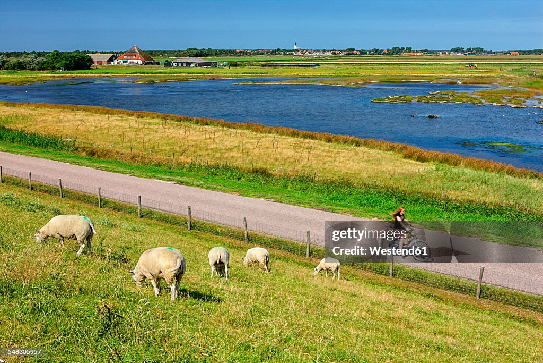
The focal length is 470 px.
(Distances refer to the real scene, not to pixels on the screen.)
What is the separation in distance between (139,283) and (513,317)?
12.7 m

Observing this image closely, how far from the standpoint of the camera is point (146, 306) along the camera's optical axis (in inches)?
418

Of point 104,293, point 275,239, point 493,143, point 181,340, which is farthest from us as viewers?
point 493,143

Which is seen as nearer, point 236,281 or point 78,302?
point 78,302

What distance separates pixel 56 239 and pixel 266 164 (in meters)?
27.6

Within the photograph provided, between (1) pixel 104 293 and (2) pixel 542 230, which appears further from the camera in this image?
(2) pixel 542 230

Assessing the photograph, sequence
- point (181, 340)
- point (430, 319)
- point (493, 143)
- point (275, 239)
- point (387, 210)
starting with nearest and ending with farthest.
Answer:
point (181, 340) → point (430, 319) → point (275, 239) → point (387, 210) → point (493, 143)

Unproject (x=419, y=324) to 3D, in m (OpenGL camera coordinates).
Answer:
(4.34, -4.19, -13.70)

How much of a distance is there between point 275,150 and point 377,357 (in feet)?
129

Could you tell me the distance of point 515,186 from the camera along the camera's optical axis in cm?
3453

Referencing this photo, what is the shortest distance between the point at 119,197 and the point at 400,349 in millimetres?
22703

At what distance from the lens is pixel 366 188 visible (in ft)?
109

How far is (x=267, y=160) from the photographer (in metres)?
44.2

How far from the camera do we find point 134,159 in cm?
4281

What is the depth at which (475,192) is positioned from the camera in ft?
110

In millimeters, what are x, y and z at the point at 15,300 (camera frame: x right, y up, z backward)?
(-5419, -2504, -9867)

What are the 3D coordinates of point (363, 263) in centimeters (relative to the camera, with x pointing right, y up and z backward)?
(410, -364, -2077)

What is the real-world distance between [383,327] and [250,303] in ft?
12.2

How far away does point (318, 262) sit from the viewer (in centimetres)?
2066

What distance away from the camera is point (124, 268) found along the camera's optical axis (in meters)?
14.3

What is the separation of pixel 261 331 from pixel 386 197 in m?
22.5

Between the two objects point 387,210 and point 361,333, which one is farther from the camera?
point 387,210

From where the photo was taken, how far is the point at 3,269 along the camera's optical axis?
36.3 ft
